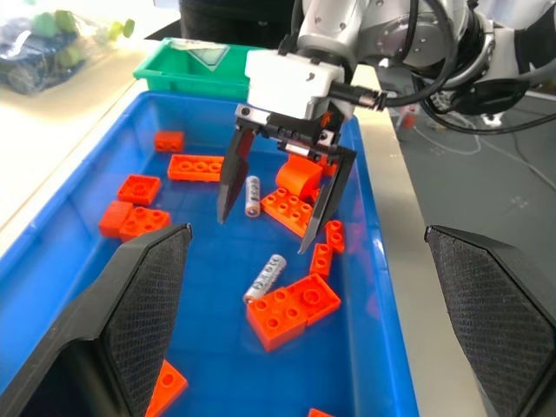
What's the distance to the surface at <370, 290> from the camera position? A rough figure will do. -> 8in.
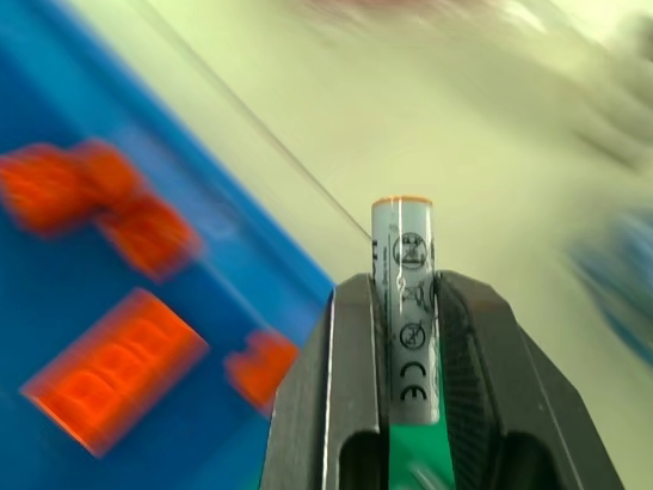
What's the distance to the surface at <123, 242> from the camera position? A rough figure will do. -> 9in.
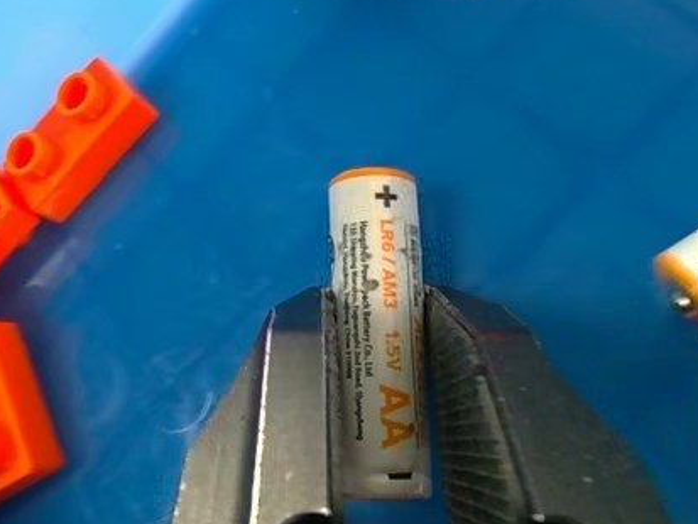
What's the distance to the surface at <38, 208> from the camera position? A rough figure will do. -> 5in.
